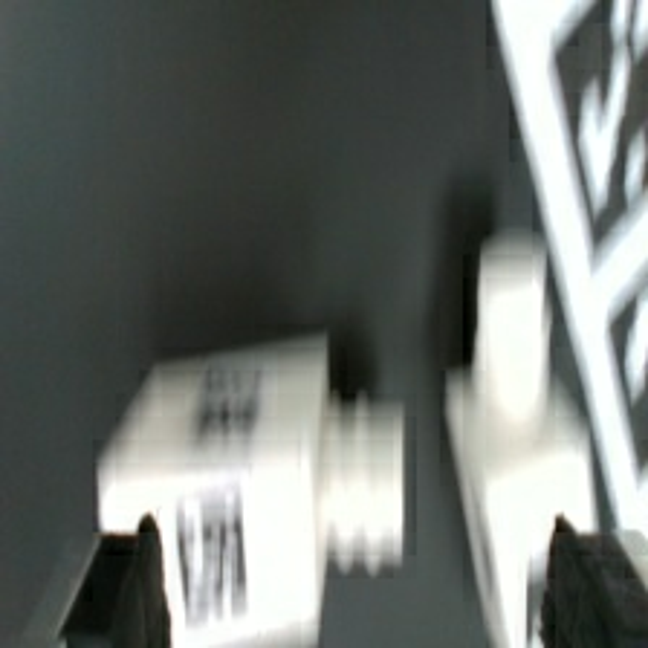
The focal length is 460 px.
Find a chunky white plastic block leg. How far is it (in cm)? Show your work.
Pixel: (247, 467)
Opposite edges: (99, 493), (400, 493)
Size in pixels = 400 - 99 = 301 px
True size ~ 9.2 cm
Distance = focal length * true size / size in pixels = 460 * 9.2 / 301 = 14.1 cm
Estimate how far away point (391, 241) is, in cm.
16.6
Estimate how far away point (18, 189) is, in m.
0.151
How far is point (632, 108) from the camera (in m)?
0.164
